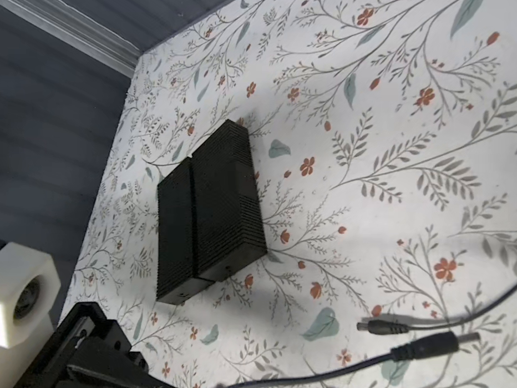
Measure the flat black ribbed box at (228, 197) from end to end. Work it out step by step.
Physical size ≈ 14.7 cm
Endpoints: (225, 121), (232, 274)
Apparent size = √((232 - 225)² + (274 - 121)²) = 153 px
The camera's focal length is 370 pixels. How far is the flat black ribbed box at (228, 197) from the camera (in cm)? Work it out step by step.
Distance from the camera = focal length × physical size / apparent size = 370 × 14.7 / 153 = 35.5 cm
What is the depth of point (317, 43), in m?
0.364
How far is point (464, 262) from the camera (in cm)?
21.6
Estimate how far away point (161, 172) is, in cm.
52.7
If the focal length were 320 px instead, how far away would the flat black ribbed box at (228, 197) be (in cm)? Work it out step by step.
Distance from the camera = focal length × physical size / apparent size = 320 × 14.7 / 153 = 30.7 cm
